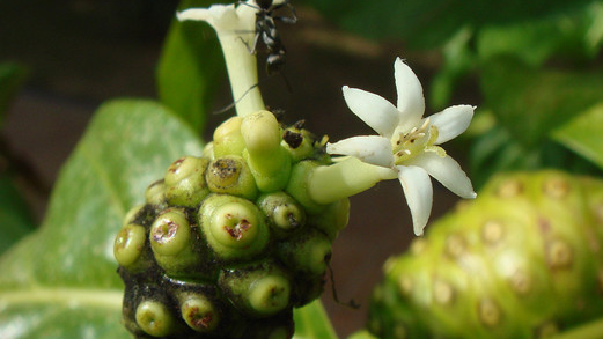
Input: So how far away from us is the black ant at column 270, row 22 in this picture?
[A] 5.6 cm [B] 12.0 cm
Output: B
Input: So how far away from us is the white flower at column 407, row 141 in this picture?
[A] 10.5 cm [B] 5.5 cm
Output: A
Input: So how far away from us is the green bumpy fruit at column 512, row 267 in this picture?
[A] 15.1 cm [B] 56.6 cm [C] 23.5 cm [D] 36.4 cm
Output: A
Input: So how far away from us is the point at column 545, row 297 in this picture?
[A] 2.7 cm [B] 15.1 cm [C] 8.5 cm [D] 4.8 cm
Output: B
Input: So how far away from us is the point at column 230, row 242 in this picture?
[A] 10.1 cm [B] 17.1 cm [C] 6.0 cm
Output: A
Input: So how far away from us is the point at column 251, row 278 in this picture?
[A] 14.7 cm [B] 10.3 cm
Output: B
